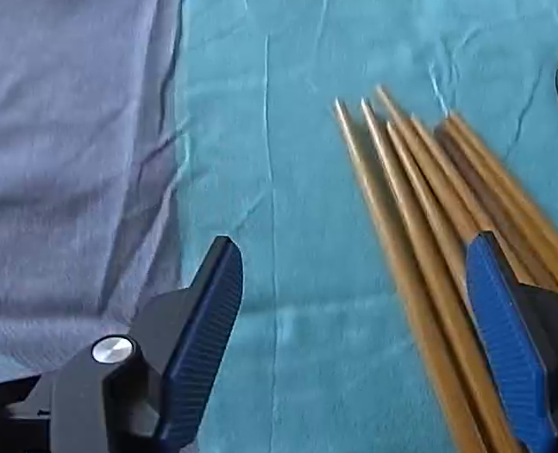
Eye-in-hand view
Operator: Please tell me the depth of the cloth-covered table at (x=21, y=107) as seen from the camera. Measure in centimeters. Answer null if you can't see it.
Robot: 20.8 cm
